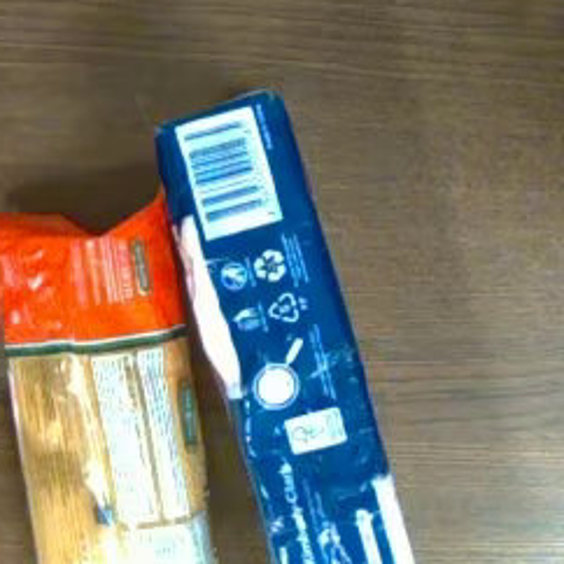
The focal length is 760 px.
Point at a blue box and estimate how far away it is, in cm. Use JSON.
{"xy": [252, 245], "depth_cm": 29.1}
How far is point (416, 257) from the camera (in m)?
0.37
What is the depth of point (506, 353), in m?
0.37
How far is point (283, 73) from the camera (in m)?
0.37
